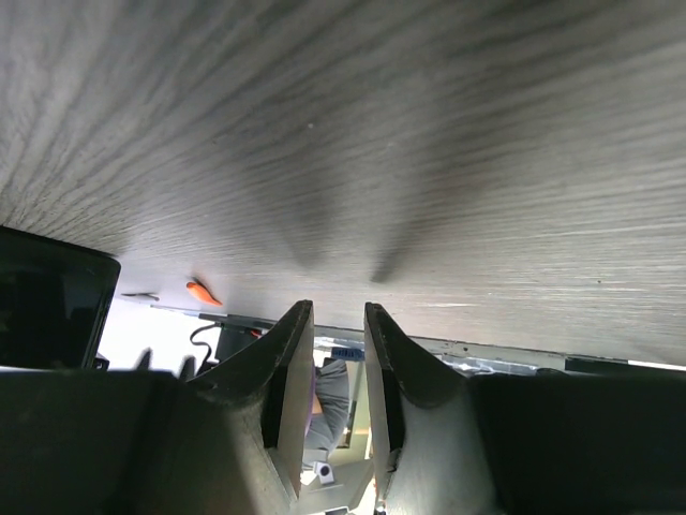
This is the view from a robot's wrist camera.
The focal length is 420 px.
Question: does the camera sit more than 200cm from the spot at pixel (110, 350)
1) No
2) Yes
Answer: 1

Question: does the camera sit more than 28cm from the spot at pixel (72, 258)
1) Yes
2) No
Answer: 2

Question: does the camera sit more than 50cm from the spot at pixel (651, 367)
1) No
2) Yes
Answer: 1

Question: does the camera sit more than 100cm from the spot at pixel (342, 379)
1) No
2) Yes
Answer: 2

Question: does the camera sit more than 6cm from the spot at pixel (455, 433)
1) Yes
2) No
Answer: 2

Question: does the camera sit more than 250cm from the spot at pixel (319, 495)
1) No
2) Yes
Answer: 1

